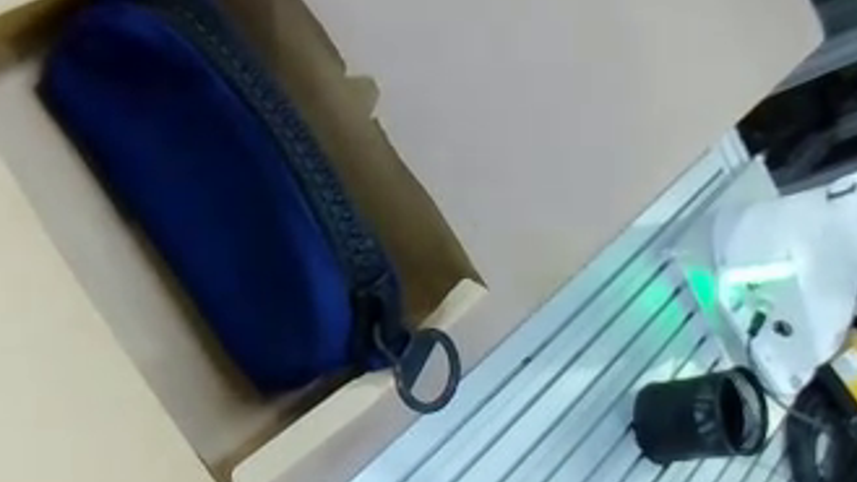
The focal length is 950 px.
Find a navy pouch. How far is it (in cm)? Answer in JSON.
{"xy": [175, 113], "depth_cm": 42.5}
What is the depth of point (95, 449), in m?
0.356
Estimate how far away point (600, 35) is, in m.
0.701
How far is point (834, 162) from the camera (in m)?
2.333
